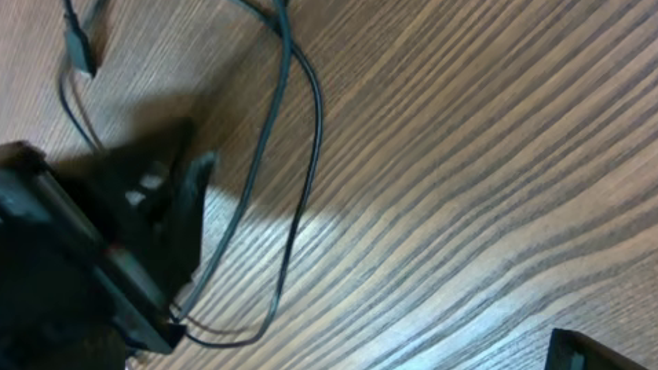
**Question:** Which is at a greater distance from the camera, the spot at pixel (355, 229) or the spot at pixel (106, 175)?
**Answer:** The spot at pixel (355, 229)

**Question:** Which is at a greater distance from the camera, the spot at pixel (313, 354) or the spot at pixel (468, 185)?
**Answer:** The spot at pixel (313, 354)

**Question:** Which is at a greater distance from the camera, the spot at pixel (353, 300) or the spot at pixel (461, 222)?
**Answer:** The spot at pixel (353, 300)

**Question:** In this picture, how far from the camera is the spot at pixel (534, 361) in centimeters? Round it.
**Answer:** 23 cm

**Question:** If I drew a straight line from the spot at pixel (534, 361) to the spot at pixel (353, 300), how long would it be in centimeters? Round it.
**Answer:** 10 cm

